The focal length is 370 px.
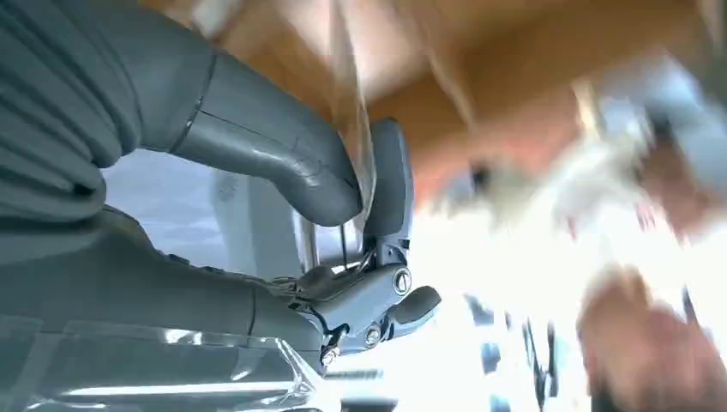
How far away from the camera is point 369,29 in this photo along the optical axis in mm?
214

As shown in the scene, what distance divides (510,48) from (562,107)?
49mm

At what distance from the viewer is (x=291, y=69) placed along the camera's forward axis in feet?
0.738

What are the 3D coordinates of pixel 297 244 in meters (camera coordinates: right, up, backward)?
(-0.224, -0.119, -1.242)

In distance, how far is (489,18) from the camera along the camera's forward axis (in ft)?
0.694

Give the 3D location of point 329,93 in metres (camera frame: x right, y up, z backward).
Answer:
(-0.024, 0.078, -0.254)

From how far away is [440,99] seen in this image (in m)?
0.228

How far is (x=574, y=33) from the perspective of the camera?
0.196 metres

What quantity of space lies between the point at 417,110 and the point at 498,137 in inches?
2.10

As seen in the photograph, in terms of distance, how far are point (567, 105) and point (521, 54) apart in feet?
0.136

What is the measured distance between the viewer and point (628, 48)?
0.593 ft

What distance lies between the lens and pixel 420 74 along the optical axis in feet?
0.787

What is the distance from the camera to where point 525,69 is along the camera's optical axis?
0.672ft

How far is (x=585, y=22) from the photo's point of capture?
7.64 inches

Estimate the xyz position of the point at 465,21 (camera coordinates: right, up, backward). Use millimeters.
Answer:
(59, 108, -213)
